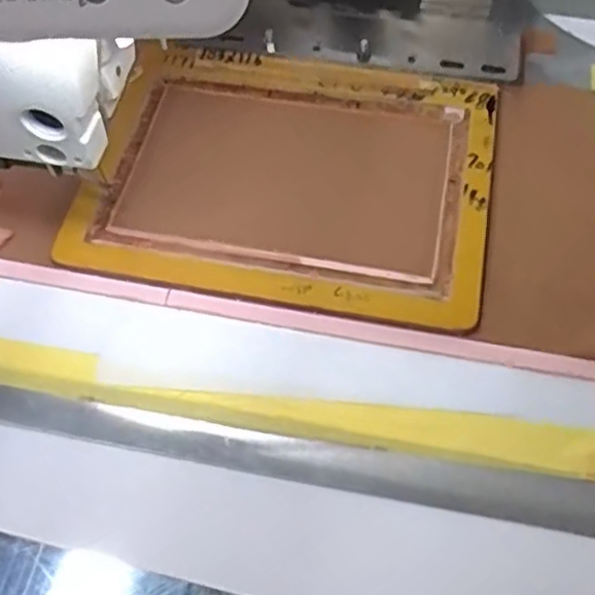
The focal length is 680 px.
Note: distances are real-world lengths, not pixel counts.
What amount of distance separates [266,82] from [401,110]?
87 mm

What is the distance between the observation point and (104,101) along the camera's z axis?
1.001ft

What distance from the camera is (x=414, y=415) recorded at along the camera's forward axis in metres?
0.32

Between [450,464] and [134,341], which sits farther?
[134,341]

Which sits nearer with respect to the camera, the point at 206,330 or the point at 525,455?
the point at 525,455

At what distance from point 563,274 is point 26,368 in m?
0.28

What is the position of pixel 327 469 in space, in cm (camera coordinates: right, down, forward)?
(1.4, 8.0, 32.0)

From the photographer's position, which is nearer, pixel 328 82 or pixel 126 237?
pixel 126 237

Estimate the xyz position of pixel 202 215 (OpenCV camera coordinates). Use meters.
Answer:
(-0.057, -0.049, 0.408)

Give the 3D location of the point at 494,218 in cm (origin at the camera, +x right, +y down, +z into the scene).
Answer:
(10.8, -4.3, 37.3)

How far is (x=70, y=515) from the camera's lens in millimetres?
318

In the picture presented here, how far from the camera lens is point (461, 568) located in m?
0.30

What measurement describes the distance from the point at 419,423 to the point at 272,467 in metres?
0.07

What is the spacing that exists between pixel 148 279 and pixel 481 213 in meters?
0.18

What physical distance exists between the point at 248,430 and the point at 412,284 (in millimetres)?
111

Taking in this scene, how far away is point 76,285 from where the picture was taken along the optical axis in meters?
0.37

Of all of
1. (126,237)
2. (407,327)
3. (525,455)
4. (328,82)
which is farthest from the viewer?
(328,82)

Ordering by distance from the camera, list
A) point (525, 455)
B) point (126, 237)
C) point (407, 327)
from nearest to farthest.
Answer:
1. point (525, 455)
2. point (407, 327)
3. point (126, 237)

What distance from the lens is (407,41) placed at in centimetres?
44.7

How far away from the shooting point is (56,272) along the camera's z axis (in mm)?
371

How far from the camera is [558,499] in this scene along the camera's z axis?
305mm

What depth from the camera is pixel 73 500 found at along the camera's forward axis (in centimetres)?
32.0

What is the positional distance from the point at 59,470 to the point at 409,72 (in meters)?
0.30
